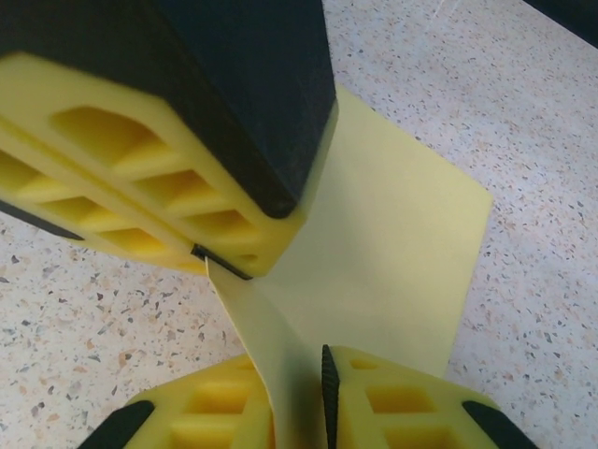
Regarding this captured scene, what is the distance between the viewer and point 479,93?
0.261 meters

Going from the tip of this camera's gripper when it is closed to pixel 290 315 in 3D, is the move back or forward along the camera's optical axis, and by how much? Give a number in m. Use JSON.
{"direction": "forward", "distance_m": 0.044}

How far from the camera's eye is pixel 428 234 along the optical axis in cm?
17.7

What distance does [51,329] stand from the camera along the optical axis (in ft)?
0.377

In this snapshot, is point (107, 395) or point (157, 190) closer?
point (157, 190)

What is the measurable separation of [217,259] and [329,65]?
0.141 feet

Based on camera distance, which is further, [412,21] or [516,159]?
[412,21]

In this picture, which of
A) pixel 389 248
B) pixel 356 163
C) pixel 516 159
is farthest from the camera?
pixel 516 159

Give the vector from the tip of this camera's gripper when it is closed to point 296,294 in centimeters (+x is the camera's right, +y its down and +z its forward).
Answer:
(-0.3, -0.9, 5.0)

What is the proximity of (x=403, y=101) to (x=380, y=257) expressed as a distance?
11.9cm

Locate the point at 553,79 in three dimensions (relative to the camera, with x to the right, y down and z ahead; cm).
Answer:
(21.4, -12.6, 30.6)

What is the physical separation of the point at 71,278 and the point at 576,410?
20.2 cm

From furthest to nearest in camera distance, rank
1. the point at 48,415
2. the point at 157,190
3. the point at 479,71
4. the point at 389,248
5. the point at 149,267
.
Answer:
1. the point at 479,71
2. the point at 389,248
3. the point at 149,267
4. the point at 48,415
5. the point at 157,190

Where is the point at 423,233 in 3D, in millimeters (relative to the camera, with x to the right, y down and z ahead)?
(60, 2, 176)

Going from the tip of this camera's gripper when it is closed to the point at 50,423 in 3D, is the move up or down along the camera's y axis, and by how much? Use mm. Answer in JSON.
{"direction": "down", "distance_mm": 21}

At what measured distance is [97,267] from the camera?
0.422 feet

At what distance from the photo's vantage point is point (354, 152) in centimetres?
19.2

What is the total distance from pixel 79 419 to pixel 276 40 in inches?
4.58

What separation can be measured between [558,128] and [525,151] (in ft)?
0.174

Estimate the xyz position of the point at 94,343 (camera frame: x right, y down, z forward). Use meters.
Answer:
(-0.066, 0.037, 0.116)

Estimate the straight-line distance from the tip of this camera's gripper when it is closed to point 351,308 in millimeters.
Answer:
56

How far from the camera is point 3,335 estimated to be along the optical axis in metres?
0.111

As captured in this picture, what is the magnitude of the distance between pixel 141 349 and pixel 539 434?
15.1 cm

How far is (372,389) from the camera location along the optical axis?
0.226 feet

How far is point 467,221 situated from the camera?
0.621 feet

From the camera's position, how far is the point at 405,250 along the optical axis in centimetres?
16.8
